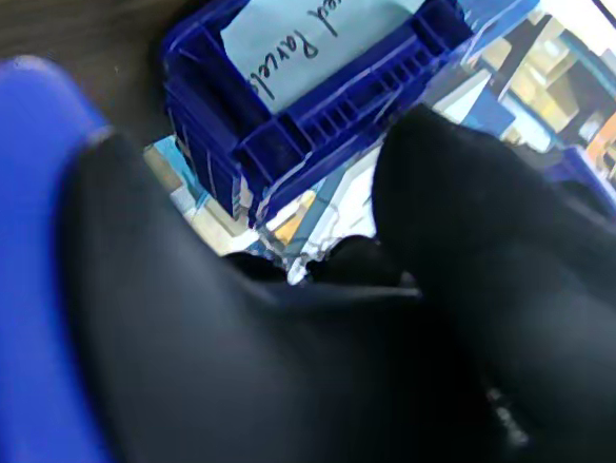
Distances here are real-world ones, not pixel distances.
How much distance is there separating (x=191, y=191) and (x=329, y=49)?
0.328m

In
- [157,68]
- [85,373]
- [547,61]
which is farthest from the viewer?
[547,61]

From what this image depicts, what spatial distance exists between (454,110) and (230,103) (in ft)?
2.173

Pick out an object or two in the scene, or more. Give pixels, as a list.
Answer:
- scanner (3, 329)

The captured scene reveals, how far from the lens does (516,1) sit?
114.8 cm

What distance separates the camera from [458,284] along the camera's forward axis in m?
0.070

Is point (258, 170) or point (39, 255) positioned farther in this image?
point (258, 170)

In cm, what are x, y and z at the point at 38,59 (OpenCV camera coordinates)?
(-16.8, -10.8, 33.5)

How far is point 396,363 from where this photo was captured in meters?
0.065

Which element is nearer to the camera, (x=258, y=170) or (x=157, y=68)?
(x=258, y=170)

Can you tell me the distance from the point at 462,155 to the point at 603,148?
1211 millimetres

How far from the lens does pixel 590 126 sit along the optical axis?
1173 millimetres

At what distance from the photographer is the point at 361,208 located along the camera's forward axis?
2.565 ft

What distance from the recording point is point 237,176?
43.3 centimetres

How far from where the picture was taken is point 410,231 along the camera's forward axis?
0.076m

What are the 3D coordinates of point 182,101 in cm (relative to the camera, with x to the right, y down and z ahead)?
(-9.0, -9.3, 40.2)

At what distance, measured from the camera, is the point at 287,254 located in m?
0.728

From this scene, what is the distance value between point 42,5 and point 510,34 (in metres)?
1.006
